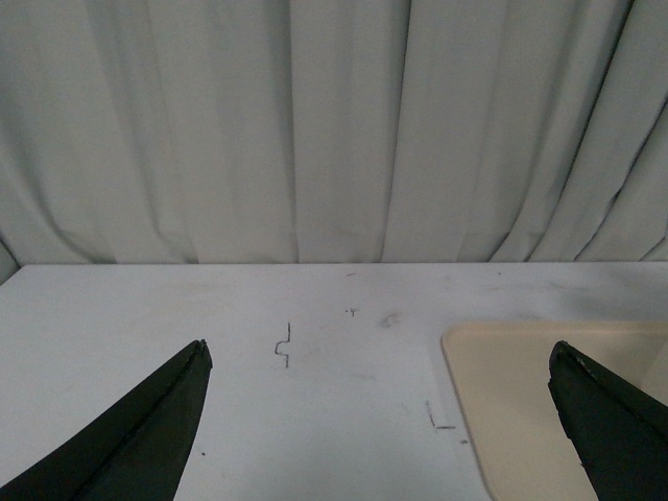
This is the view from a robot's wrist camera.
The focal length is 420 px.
- Give the 3D distance separating the point at (346, 399) and the point at (431, 368).
(a) 6 inches
(b) 4 inches
- b
- Compute the norm of the vector from the point at (378, 191) to the point at (337, 440).
(a) 11 inches
(b) 2 inches
(c) 4 inches
(d) 7 inches
- a
- What is the depth value of the point at (346, 399)?
(a) 8 inches
(b) 16 inches
(c) 30 inches
- b
- Which sits closer to the camera, the point at (378, 191) or the point at (431, 368), in this frame?
(a) the point at (431, 368)
(b) the point at (378, 191)
- a
- Which lies at a shorter distance from the camera: the point at (260, 340) or the point at (323, 258)?
(a) the point at (260, 340)
(b) the point at (323, 258)
- a
- How far is the point at (337, 440) from where the picture was taken?
(a) 14 inches
(b) 28 inches
- a
- Tell me the distance between the point at (268, 413) and the point at (260, 340).
(a) 4 inches
(b) 13 inches
(c) 7 inches
- a
- How far is the point at (268, 413) from where the picture was taken?
(a) 8 inches
(b) 15 inches
- b
